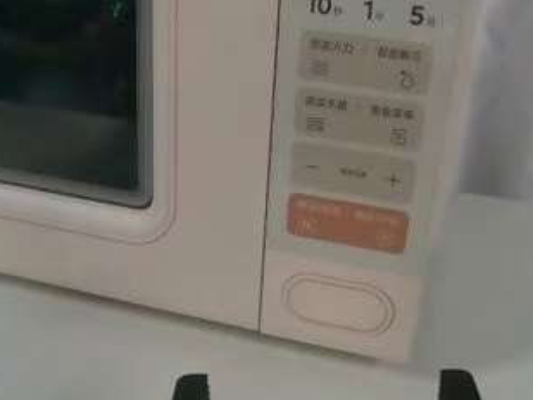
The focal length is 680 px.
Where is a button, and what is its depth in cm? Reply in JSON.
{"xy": [345, 304], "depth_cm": 34.8}
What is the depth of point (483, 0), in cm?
62.5
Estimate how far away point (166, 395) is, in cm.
33.8
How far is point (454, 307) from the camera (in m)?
0.43
